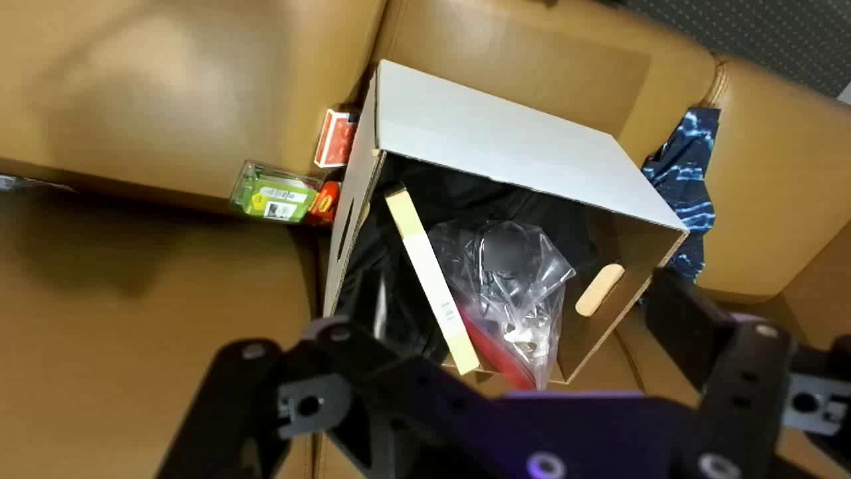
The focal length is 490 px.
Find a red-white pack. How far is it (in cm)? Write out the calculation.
Position in the image: (334, 139)
Endpoints: (328, 168), (343, 112)
Apparent size = sqrt((343 - 328)**2 + (168 - 112)**2) = 58 px
Physical size ~ 9.1 cm
Distance = focal length * physical size / apparent size = 490 * 9.1 / 58 = 76.9 cm
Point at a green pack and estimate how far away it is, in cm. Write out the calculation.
Position in the image: (279, 195)
Endpoints: (235, 183), (311, 206)
Apparent size = sqrt((311 - 235)**2 + (206 - 183)**2) = 79 px
Physical size ~ 11.9 cm
Distance = focal length * physical size / apparent size = 490 * 11.9 / 79 = 73.8 cm
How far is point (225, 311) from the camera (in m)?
0.670
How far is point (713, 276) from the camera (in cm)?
111.2
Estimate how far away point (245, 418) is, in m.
0.087
